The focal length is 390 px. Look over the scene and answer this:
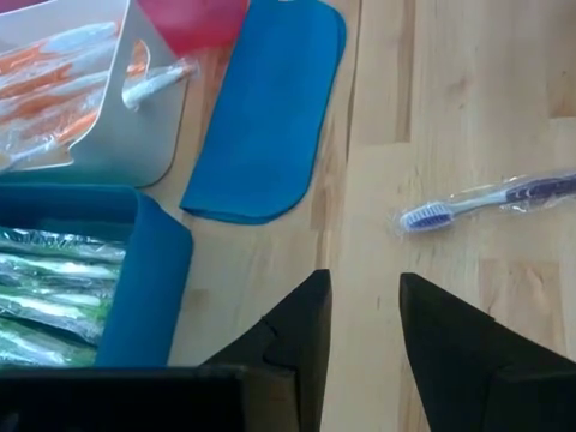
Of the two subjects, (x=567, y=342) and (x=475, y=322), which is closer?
(x=475, y=322)

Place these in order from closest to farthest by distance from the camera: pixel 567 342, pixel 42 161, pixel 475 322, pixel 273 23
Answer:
pixel 475 322 < pixel 567 342 < pixel 42 161 < pixel 273 23

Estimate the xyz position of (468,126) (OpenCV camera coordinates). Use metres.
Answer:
(0.122, -0.060, 0.251)

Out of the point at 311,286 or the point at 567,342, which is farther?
the point at 567,342

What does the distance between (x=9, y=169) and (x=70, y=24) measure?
12.7 centimetres

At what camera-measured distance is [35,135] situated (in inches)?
12.85

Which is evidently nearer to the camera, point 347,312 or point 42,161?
point 347,312

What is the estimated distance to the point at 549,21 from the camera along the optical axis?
0.825 feet

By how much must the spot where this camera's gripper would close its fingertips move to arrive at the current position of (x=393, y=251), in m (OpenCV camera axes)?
(0.046, 0.003, 0.137)

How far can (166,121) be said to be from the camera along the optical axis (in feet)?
1.088

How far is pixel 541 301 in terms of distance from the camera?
0.667 ft

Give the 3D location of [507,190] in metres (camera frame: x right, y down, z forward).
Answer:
(0.135, -0.016, 0.227)

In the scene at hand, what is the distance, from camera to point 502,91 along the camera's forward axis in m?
0.249

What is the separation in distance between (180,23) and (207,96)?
0.204 feet

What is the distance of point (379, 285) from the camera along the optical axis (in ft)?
0.793

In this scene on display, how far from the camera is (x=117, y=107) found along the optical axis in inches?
10.99

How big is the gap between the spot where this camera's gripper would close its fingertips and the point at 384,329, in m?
0.139

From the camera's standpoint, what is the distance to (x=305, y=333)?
0.229 feet

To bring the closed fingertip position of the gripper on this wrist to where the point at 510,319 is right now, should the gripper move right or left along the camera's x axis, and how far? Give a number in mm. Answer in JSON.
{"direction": "right", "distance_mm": 104}

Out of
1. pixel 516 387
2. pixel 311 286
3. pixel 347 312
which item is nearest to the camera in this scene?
pixel 516 387

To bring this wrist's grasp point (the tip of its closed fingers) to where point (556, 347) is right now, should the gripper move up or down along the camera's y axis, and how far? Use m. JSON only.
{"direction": "down", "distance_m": 0.051}

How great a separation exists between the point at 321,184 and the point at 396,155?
0.187ft

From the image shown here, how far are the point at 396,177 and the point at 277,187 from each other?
8.7cm

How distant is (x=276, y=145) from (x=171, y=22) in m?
0.143

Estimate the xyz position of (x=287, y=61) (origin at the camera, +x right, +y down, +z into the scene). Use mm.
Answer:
(0, -128, 324)

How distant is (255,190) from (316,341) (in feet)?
0.742

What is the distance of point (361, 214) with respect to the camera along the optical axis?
0.261 m
